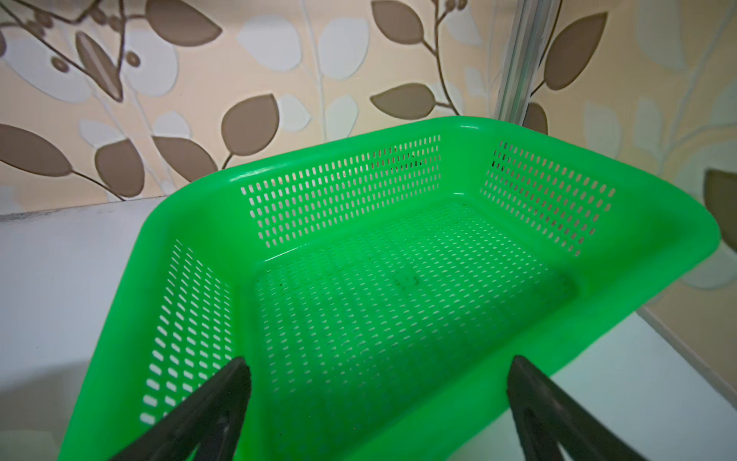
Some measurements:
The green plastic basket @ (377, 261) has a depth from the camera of 28 cm.
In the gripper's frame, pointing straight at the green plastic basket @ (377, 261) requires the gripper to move down.
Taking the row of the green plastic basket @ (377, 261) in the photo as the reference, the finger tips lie below it.
